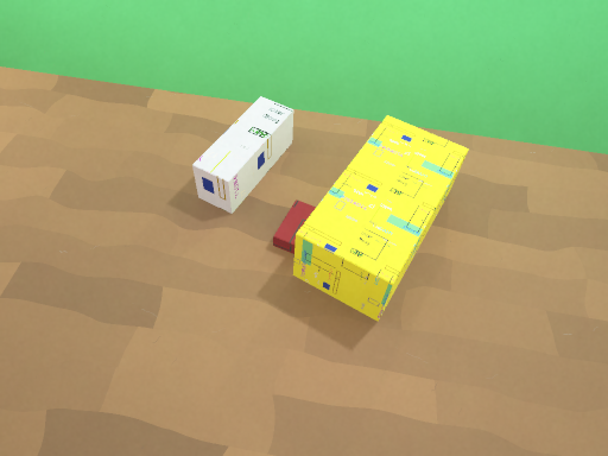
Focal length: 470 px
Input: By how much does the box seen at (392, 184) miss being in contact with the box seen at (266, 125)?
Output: 9.6 cm
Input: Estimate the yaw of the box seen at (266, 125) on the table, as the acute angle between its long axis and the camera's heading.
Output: 25°
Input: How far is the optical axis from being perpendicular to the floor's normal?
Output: 53°
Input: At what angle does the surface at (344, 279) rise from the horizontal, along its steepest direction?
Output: 90°
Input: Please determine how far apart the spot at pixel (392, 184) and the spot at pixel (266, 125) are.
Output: 16.1 cm
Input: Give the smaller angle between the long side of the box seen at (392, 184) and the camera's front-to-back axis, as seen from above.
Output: 27°
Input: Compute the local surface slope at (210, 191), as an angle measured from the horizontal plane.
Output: 90°
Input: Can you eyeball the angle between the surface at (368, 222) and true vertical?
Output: 90°
